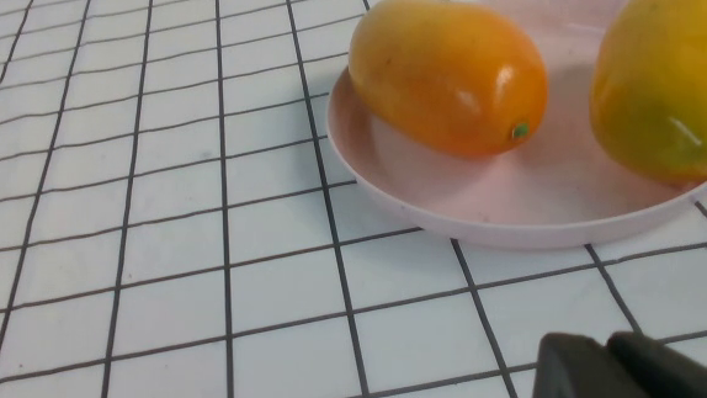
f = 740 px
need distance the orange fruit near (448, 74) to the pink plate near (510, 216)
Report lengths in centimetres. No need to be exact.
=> 6 centimeters.
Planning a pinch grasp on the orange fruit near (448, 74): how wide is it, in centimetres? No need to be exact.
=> 6 centimeters.
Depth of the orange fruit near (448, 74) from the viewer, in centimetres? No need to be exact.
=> 30 centimeters.
